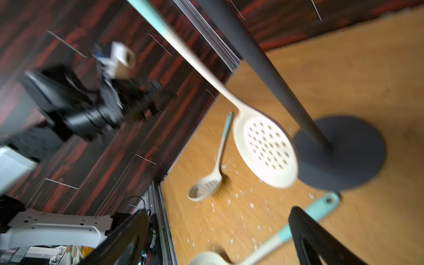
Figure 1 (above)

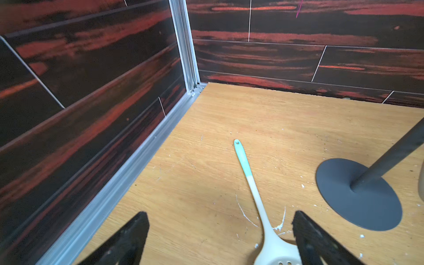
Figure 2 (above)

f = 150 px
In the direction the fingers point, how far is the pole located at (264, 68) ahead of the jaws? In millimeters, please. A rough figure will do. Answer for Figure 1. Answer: 108 millimetres
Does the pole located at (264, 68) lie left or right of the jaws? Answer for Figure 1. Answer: right
